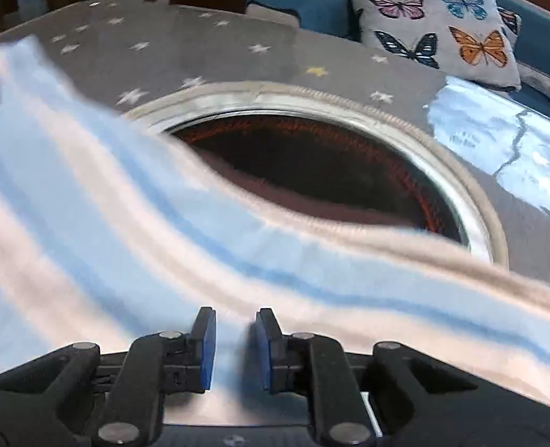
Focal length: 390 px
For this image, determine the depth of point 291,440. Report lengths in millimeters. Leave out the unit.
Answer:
56
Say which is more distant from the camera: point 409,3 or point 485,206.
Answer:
point 409,3
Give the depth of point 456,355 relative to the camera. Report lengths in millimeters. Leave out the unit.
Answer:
163
